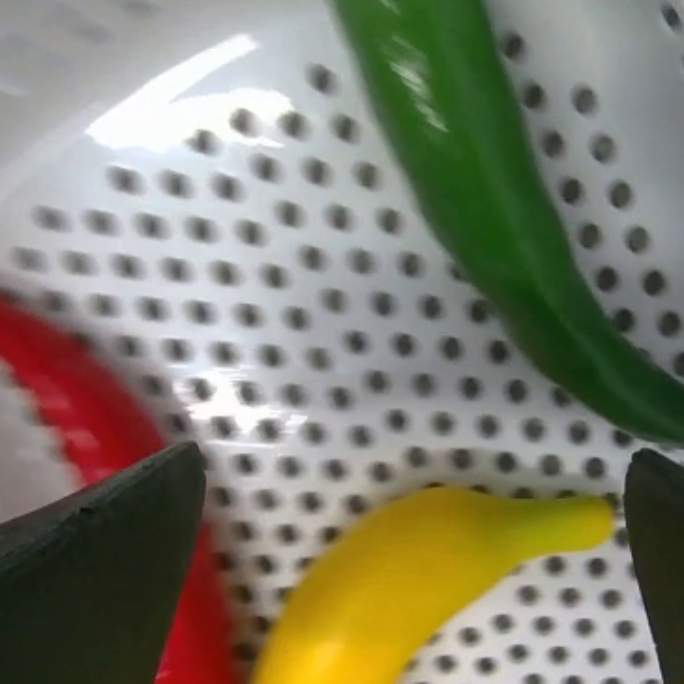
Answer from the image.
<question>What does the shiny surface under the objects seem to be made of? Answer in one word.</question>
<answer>Plastic</answer>
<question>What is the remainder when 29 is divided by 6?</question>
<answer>The remainder is 5.</answer>
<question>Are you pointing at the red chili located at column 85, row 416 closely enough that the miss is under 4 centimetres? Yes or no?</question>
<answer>no</answer>
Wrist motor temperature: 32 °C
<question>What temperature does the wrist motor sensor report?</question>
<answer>32 °C</answer>
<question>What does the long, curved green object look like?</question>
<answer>It looks like a green chili pepper.</answer>
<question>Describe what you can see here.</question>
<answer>A red, a green and a yellow item that look like produce lie on a white surface full of small holes, with dark gripper fingers at the left and right edges.</answer>
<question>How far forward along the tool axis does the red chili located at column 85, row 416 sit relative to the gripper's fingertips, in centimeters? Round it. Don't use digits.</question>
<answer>two centimetres</answer>
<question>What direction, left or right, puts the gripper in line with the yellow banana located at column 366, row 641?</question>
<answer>left</answer>
